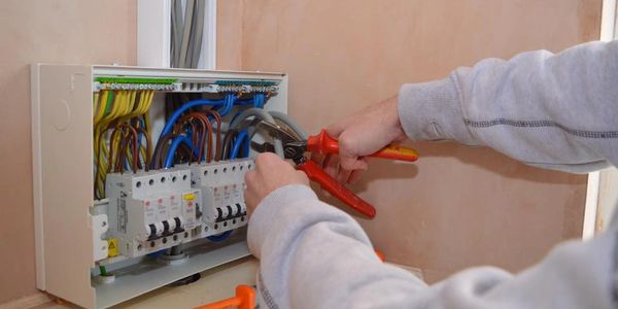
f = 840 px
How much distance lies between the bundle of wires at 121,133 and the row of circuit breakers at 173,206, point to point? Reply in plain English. Approximately 109 millimeters.
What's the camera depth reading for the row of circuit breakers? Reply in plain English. I'd estimate 943 millimeters.
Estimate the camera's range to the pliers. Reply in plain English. The camera is 967 millimeters from the pliers.
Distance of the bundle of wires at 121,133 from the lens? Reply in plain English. 971 millimeters from the camera.
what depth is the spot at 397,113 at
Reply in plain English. 933 millimeters, roughly.
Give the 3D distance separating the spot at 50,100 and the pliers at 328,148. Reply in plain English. That's roughly 311 millimeters.
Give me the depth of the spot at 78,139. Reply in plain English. That's 883 millimeters.
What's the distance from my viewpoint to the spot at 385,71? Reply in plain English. The camera is 1083 millimeters from the spot at 385,71.
